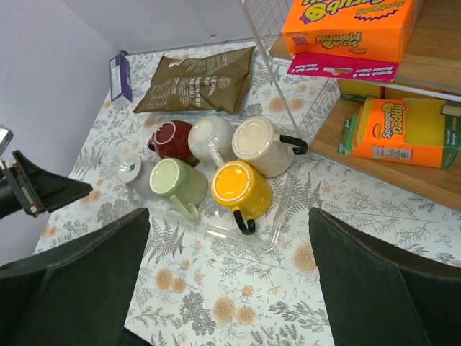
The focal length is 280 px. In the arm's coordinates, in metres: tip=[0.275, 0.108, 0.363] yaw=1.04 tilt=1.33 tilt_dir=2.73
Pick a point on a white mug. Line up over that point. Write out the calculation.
White mug: at (260, 145)
Spot straight below the gripper: (331, 273)
Error right in the picture ≈ -0.071 m
Error up in the picture ≈ 0.195 m
Picture right, in the arm's axes = (cos(yaw), sin(yaw)) = (cos(1.04), sin(1.04)) = (0.506, 0.862)
Picture up, in the arm's axes = (-sin(yaw), cos(yaw)) = (-0.862, 0.506)
Move = error right · picture right + error up · picture up = -0.071 · (0.506, 0.862) + 0.195 · (-0.862, 0.506) = (-0.204, 0.037) m
Target = tip + move = (0.275, 0.108) + (-0.204, 0.037) = (0.071, 0.145) m
Length of the move = √((-0.204)² + 0.037²) = 0.207 m
Lined up before the move (within 0.02 m)? 0.207 ≥ 0.02, so no
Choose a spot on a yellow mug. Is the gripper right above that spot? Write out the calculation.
Yellow mug: at (240, 189)
Spot straight below the gripper: (331, 273)
Error right in the picture ≈ -0.111 m
Error up in the picture ≈ 0.127 m
Picture right, in the arm's axes = (cos(yaw), sin(yaw)) = (cos(1.04), sin(1.04)) = (0.506, 0.862)
Picture up, in the arm's axes = (-sin(yaw), cos(yaw)) = (-0.862, 0.506)
Move = error right · picture right + error up · picture up = -0.111 · (0.506, 0.862) + 0.127 · (-0.862, 0.506) = (-0.166, -0.031) m
Target = tip + move = (0.275, 0.108) + (-0.166, -0.031) = (0.109, 0.077) m
Length of the move = √((-0.166)² + (-0.031)²) = 0.169 m
Lined up (within 0.02 m)? 0.169 ≥ 0.02, so no
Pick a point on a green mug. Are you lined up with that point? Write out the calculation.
Green mug: at (178, 183)
Spot straight below the gripper: (331, 273)
Error right in the picture ≈ -0.237 m
Error up in the picture ≈ 0.160 m
Picture right, in the arm's axes = (cos(yaw), sin(yaw)) = (cos(1.04), sin(1.04)) = (0.506, 0.862)
Picture up, in the arm's axes = (-sin(yaw), cos(yaw)) = (-0.862, 0.506)
Move = error right · picture right + error up · picture up = -0.237 · (0.506, 0.862) + 0.160 · (-0.862, 0.506) = (-0.258, -0.123) m
Target = tip + move = (0.275, 0.108) + (-0.258, -0.123) = (0.017, -0.015) m
Length of the move = √((-0.258)² + (-0.123)²) = 0.286 m
Lined up (within 0.02 m)? 0.286 ≥ 0.02, so no
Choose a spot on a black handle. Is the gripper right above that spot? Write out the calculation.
Black handle: at (300, 149)
Spot straight below the gripper: (331, 273)
Error right in the picture ≈ -0.019 m
Error up in the picture ≈ 0.204 m
Picture right, in the arm's axes = (cos(yaw), sin(yaw)) = (cos(1.04), sin(1.04)) = (0.506, 0.862)
Picture up, in the arm's axes = (-sin(yaw), cos(yaw)) = (-0.862, 0.506)
Move = error right · picture right + error up · picture up = -0.019 · (0.506, 0.862) + 0.204 · (-0.862, 0.506) = (-0.185, 0.087) m
Target = tip + move = (0.275, 0.108) + (-0.185, 0.087) = (0.090, 0.195) m
Length of the move = √((-0.185)² + 0.087²) = 0.204 m
Lined up (within 0.02 m)? 0.204 ≥ 0.02, so no
